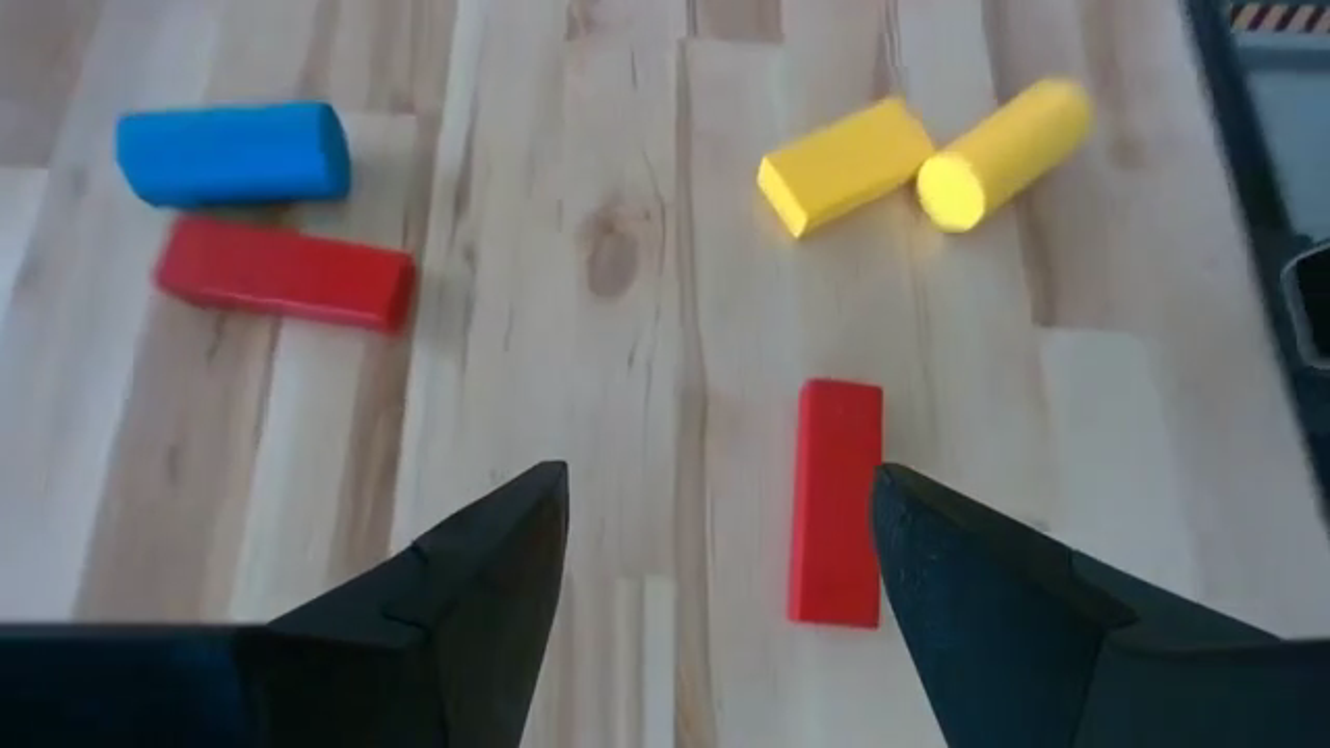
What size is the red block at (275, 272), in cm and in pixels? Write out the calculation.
Actual span ≈ 7.9 cm
Edges: (163, 254), (411, 294)
Apparent span = sqrt((411 - 163)^2 + (294 - 254)^2) = 251 px
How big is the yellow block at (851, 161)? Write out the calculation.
Actual span ≈ 6.4 cm
Edges: (771, 200), (920, 128)
Apparent span = sqrt((920 - 771)^2 + (200 - 128)^2) = 165 px
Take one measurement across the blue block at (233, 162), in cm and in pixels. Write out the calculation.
Actual span ≈ 3.1 cm
Edges: (230, 106), (236, 201)
Apparent span = sqrt((236 - 230)^2 + (201 - 106)^2) = 95 px
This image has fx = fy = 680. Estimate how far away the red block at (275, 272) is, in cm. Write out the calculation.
Distance = focal length * actual span / apparent span = 680 * 7.9 / 251 = 21.4 cm
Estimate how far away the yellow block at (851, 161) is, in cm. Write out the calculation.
Distance = focal length * actual span / apparent span = 680 * 6.4 / 165 = 26.4 cm
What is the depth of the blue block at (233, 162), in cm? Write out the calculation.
Distance = focal length * actual span / apparent span = 680 * 3.1 / 95 = 22.2 cm
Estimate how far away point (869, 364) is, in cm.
23.9
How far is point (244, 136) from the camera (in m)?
0.216
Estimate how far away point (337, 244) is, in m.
0.221
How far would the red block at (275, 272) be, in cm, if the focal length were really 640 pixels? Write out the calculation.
Distance = focal length * actual span / apparent span = 640 * 7.9 / 251 = 20.1 cm
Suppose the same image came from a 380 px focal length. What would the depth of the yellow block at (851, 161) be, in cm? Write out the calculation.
Distance = focal length * actual span / apparent span = 380 * 6.4 / 165 = 14.7 cm
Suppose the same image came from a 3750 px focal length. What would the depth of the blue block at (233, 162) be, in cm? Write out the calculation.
Distance = focal length * actual span / apparent span = 3750 * 3.1 / 95 = 122.4 cm
